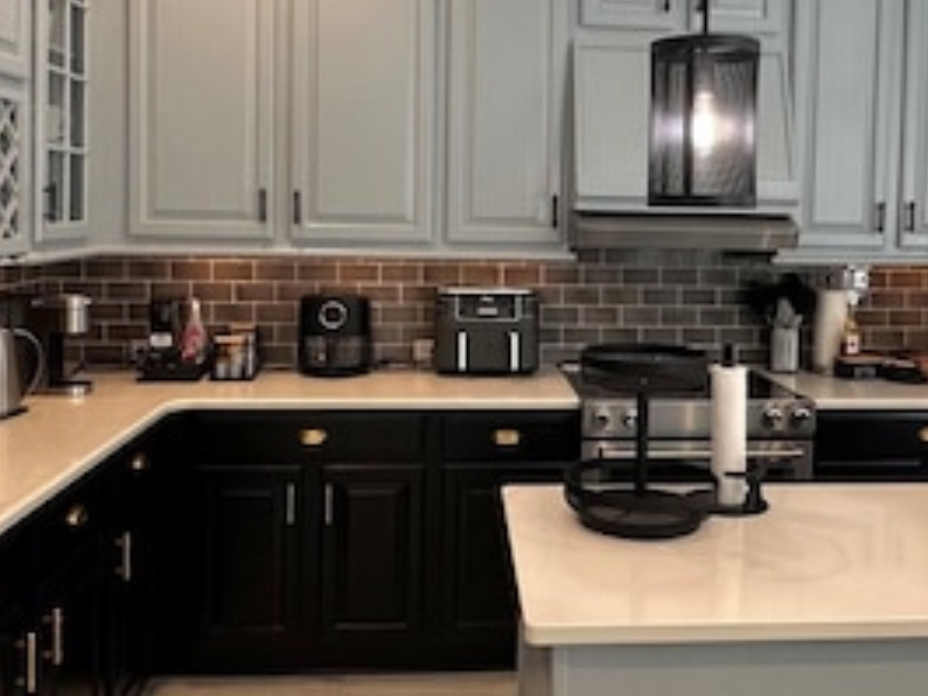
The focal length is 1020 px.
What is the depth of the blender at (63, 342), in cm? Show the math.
Edges: (59, 292), (58, 392)
True size ≈ 33.5 cm
Size in pixels = √((59 − 58)² + (392 − 292)²) = 100 px
Depth = focal length × true size / size in pixels = 1020 × 33.5 / 100 = 341.7 cm
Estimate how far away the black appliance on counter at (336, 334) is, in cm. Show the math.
Edges: (336, 291), (336, 377)
True size ≈ 29.8 cm
Size in pixels = 377 − 291 = 86 px
Depth = focal length × true size / size in pixels = 1020 × 29.8 / 86 = 353.4 cm
